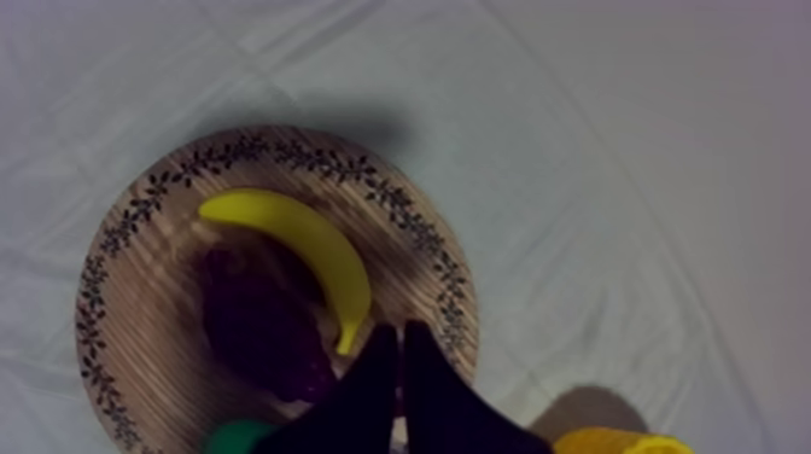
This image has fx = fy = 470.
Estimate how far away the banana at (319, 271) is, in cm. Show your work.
Real size ≈ 12.9 cm
Edge pixels: (235, 189), (365, 317)
Apparent size = sqrt((365 - 235)^2 + (317 - 189)^2) = 182 px
Depth = focal length * real size / apparent size = 470 * 12.9 / 182 = 33.3 cm
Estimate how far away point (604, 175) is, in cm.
40.6
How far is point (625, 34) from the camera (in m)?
0.43
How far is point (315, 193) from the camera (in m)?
0.33
